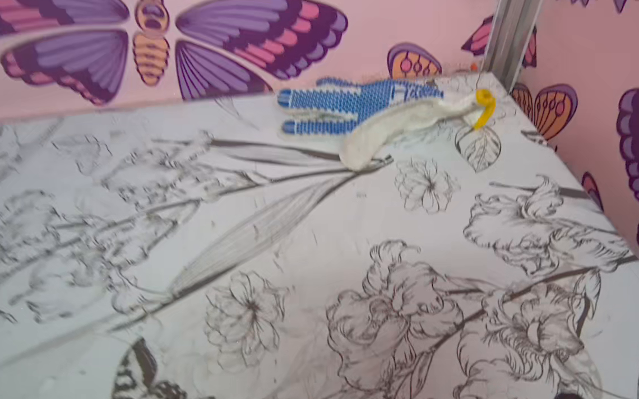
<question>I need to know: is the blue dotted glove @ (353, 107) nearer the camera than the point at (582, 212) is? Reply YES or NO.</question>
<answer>NO.</answer>
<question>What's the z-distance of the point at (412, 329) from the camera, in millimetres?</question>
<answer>Close to 243 mm.</answer>
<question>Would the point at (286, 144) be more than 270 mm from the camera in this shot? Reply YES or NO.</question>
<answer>YES.</answer>
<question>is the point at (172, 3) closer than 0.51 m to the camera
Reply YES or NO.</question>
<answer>YES.</answer>
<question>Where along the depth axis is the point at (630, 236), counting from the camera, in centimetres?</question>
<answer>Roughly 30.8 cm.</answer>
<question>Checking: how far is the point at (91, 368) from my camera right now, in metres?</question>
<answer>0.248 m, roughly.</answer>
